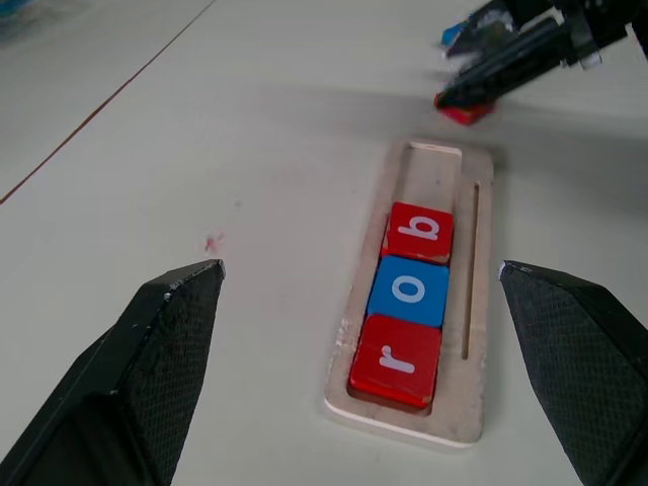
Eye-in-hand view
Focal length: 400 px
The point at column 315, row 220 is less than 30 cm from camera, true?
yes
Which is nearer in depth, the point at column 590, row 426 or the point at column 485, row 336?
Between the point at column 590, row 426 and the point at column 485, row 336, the lens is nearest to the point at column 590, row 426.
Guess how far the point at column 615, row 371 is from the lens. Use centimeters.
The camera is separated from the point at column 615, row 371 by 6.3 cm.
